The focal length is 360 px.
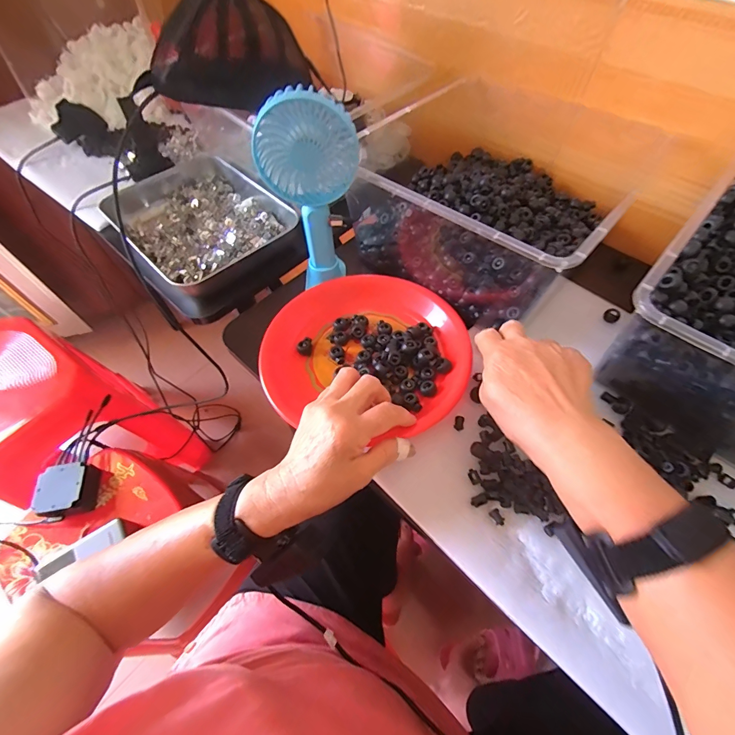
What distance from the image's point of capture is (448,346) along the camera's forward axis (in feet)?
1.36

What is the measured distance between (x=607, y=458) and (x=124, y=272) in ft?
4.51

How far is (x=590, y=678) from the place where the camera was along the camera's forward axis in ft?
0.88

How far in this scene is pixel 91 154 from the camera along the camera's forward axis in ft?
2.18

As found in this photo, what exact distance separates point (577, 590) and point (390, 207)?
0.48 meters

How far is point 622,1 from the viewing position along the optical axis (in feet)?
1.24

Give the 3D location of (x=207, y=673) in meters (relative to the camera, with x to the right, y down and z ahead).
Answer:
(-0.113, 0.216, 0.254)

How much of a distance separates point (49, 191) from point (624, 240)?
3.298ft

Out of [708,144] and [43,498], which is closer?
[708,144]

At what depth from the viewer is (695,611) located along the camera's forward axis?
179mm

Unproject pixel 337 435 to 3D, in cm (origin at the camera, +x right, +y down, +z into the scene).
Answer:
(-2.3, 5.3, 28.0)

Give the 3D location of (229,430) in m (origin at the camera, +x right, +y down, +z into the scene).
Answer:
(-0.436, 0.200, 1.140)

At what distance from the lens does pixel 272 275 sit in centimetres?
52.0

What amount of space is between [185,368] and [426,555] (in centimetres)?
98.0

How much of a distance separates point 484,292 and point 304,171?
0.23 m

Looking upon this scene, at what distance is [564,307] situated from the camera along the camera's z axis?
18.52 inches

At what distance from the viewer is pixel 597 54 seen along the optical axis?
1.372 ft

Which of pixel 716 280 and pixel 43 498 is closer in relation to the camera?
pixel 716 280

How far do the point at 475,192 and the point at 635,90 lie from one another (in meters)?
0.21

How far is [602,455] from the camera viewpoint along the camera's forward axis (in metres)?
0.23

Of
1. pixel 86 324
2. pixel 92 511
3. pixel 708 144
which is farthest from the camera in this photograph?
pixel 86 324

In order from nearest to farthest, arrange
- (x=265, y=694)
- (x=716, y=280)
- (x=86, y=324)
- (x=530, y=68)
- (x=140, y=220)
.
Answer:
(x=265, y=694), (x=716, y=280), (x=530, y=68), (x=140, y=220), (x=86, y=324)

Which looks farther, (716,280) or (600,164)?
(600,164)
